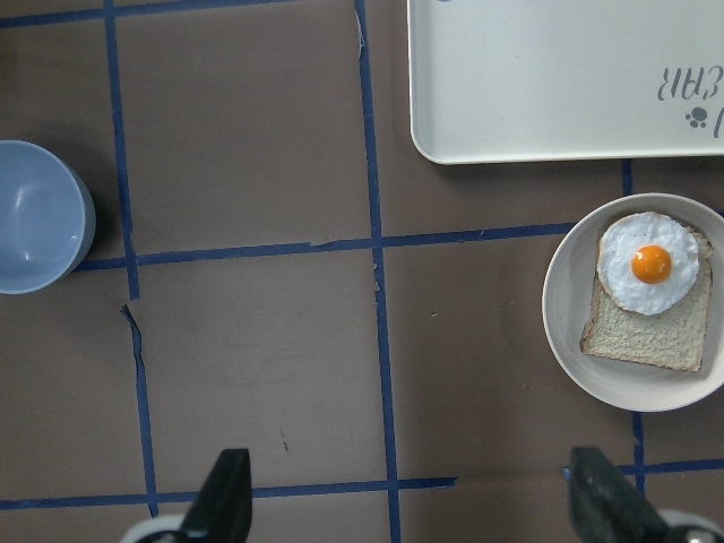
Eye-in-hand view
Q: The surface at (158, 312) is how far from the camera? (Unit: meters) Roughly is fine.
A: 0.52
Q: How far is the surface at (100, 216) from me, looking through this camera? (Unit: meters) Roughly is fine.
A: 0.51
Q: Tell me the distance from the viewpoint to the surface at (9, 22). (Unit: meters) Roughly is fine.
A: 0.51
